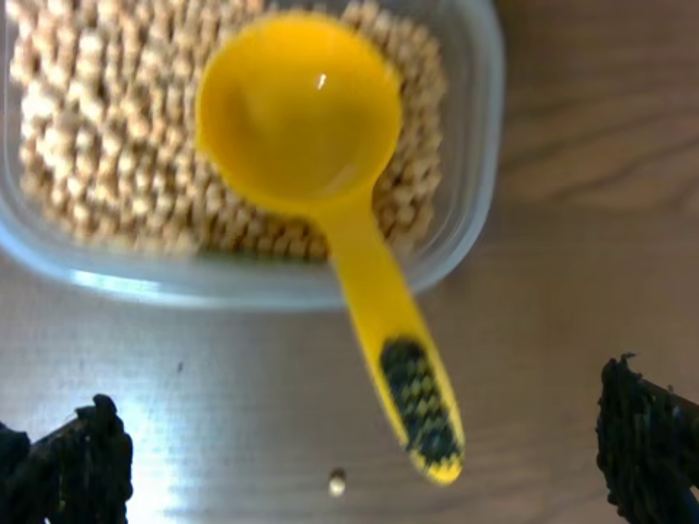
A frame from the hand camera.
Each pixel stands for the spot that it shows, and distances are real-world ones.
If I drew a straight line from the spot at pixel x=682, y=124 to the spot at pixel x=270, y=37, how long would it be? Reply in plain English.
The distance of the spot at pixel x=682, y=124 from the spot at pixel x=270, y=37 is about 0.234 meters.
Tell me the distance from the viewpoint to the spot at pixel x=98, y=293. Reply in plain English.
Seen from the camera, the spot at pixel x=98, y=293 lies at a depth of 0.206 meters.
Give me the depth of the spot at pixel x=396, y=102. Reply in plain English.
Along the camera's viewing axis, the spot at pixel x=396, y=102 is 0.158 meters out.
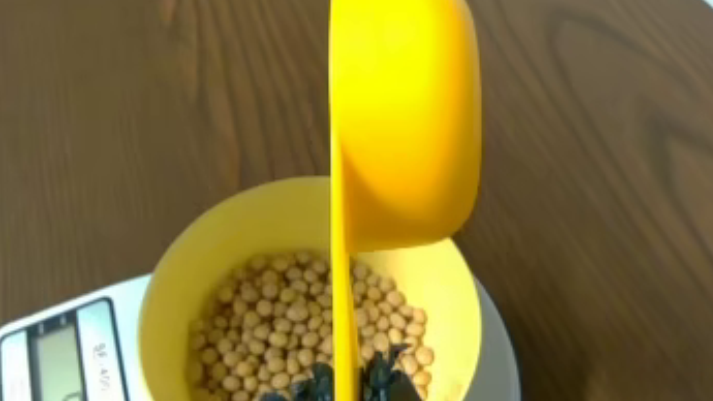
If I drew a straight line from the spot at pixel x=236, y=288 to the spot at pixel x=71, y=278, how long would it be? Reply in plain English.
The distance of the spot at pixel x=236, y=288 from the spot at pixel x=71, y=278 is about 0.113 meters.
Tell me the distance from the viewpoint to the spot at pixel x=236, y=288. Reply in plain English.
Seen from the camera, the spot at pixel x=236, y=288 lies at a depth of 0.279 meters.
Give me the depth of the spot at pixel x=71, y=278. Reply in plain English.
Along the camera's viewing axis, the spot at pixel x=71, y=278 is 0.338 meters out.
